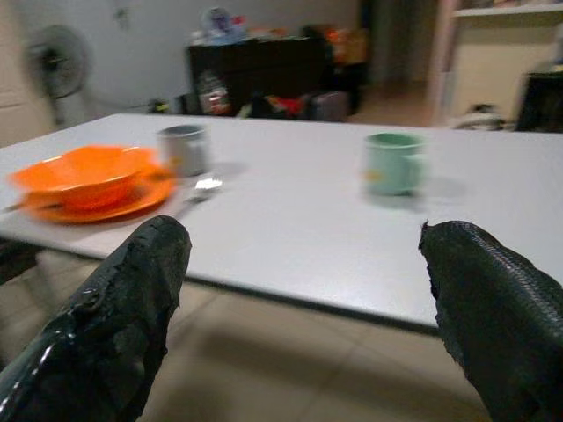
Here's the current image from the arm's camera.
> Point (x=107, y=258) and point (x=386, y=152): distance in centimeters?
46.7 centimeters.
> Find the depth of point (x=147, y=347). [centimeters]
7.0 centimeters.
> Which sits further from the lens, point (x=73, y=206) or point (x=331, y=279)?
Point (x=73, y=206).
> Of point (x=107, y=258) and point (x=278, y=289), which lies nearer to the camera?
Point (x=107, y=258).
